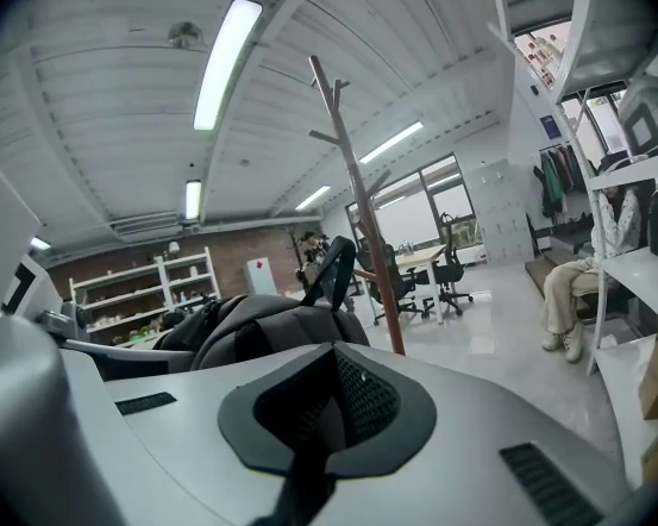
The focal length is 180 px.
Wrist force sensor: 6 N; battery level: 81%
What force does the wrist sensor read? The wrist force sensor reads 6 N.
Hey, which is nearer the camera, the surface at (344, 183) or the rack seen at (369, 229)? rack seen at (369, 229)
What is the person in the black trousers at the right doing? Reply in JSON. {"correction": "The trousers are beige, not black", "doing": "sitting"}
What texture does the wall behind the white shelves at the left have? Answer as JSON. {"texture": "brick"}
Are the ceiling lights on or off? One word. On
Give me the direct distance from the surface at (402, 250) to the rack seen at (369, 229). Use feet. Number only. 7.2
